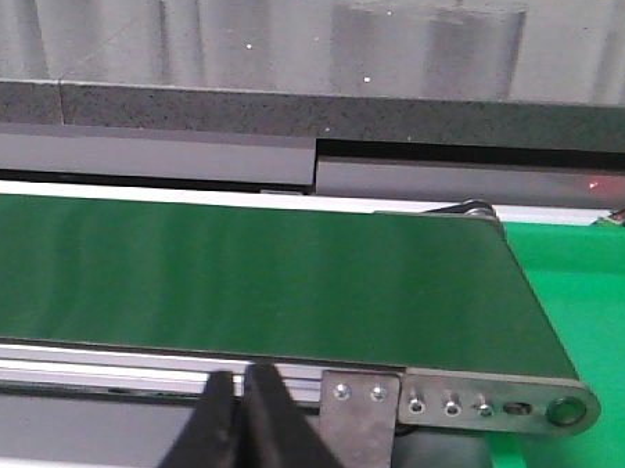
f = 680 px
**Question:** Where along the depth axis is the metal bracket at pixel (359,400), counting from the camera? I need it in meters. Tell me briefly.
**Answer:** About 0.299 m.

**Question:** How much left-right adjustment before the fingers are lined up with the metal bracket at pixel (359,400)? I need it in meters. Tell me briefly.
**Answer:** About 0.050 m right, I think.

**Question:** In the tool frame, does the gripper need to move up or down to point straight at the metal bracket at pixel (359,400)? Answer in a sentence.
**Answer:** Move the gripper down.

